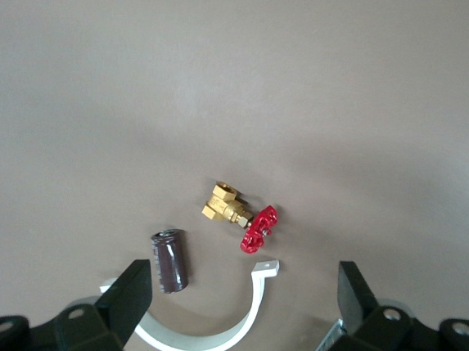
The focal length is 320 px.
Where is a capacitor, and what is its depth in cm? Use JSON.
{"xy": [169, 260], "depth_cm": 33.2}
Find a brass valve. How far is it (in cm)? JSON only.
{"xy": [238, 217], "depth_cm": 32.0}
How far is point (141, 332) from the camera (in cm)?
34.6
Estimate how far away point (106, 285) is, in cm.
35.7
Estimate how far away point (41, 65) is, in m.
0.358
